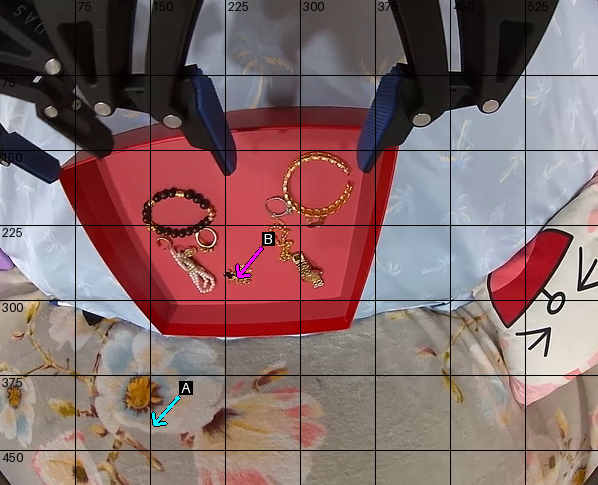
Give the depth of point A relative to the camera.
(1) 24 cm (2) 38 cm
(1)
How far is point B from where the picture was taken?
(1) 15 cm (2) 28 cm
(2)
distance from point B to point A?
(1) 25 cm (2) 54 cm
(1)
